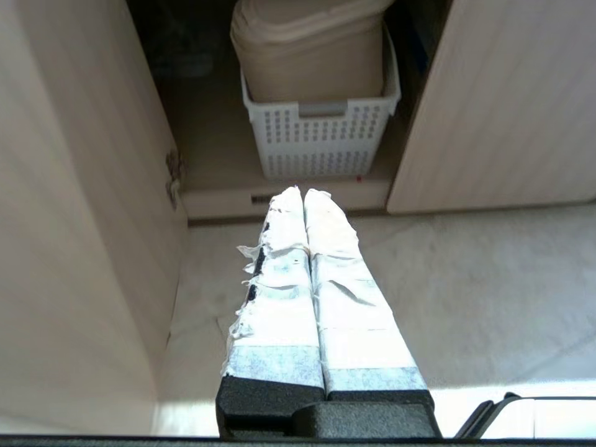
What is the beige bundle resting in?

A white plastic basket

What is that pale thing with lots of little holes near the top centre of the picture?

It is a white plastic basket with a perforated front.

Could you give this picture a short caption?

Robot gripper facing an open cabinet

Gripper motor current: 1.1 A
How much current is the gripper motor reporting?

1.1 A

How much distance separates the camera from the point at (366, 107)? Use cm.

67.4 centimeters.

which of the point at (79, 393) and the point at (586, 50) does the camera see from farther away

The point at (586, 50).

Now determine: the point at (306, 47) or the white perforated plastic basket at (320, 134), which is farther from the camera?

The white perforated plastic basket.

